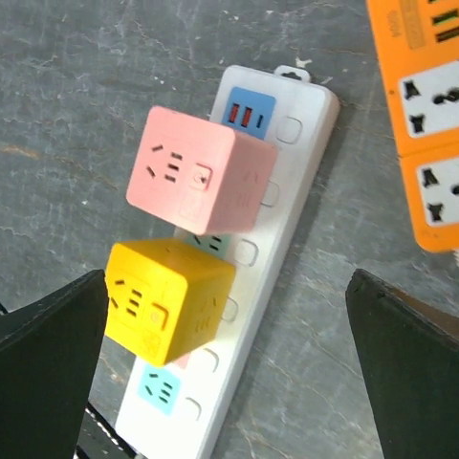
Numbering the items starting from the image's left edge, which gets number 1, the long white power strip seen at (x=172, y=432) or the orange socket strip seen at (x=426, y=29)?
the long white power strip

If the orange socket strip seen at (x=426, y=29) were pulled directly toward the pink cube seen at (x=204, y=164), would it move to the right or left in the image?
left

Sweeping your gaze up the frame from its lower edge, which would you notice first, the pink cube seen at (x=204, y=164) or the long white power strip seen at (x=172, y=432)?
the long white power strip

